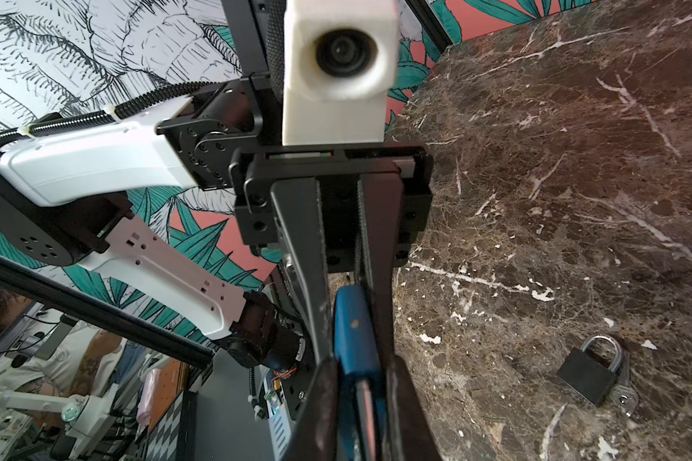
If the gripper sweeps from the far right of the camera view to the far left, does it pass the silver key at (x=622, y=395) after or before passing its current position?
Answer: before
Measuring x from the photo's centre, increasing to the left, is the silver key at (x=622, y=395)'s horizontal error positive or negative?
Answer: negative
